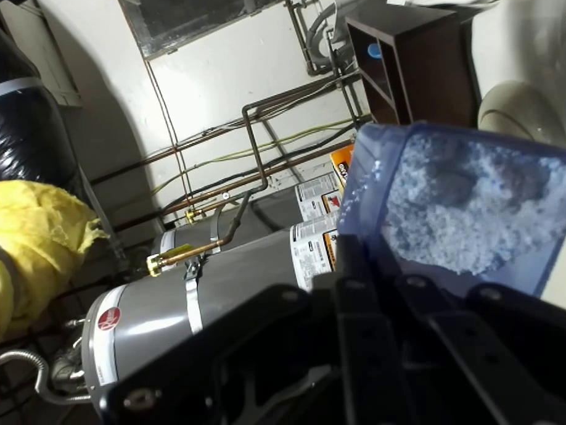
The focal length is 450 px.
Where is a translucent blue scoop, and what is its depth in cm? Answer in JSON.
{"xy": [463, 195], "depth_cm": 15.1}
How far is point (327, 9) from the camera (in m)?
2.432
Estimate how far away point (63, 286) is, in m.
1.930
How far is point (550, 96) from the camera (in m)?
0.250
